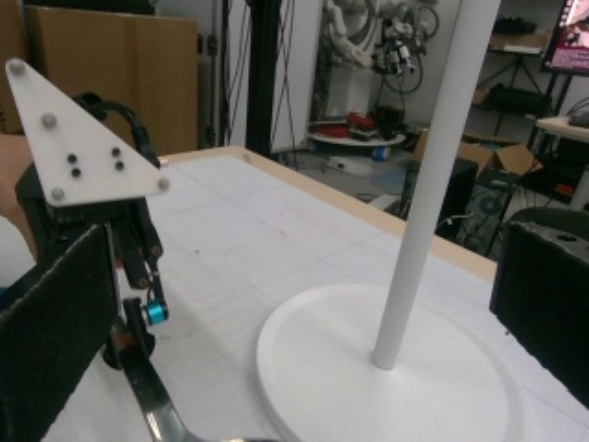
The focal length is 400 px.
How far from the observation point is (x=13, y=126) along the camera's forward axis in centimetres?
144.8

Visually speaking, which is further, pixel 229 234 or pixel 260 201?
pixel 260 201

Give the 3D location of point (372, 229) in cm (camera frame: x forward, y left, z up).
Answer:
(56.8, -10.7, -1.2)

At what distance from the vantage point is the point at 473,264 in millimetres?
509

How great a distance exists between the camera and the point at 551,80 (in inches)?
110.72

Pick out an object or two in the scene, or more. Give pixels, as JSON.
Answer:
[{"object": "ladle handle", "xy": [155, 406]}]

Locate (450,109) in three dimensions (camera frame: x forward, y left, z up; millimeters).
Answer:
(241, -90, 65)

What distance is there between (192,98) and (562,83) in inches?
97.76

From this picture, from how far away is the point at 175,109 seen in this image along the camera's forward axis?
204.6cm

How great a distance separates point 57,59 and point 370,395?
179.8 cm

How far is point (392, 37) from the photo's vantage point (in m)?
3.27

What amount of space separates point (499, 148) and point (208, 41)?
185.5 cm

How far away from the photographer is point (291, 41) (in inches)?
102.07

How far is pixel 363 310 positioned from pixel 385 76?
3.71 meters

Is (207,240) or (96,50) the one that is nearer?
(207,240)

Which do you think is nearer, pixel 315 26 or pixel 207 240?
pixel 207 240

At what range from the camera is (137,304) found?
247mm

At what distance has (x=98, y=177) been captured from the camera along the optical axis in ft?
0.64
